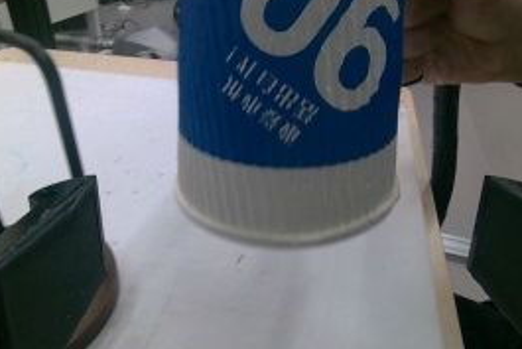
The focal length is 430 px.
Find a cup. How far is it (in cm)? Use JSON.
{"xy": [288, 93], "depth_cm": 10.5}
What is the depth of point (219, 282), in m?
0.24
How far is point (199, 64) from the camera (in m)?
0.11
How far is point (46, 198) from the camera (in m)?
0.09
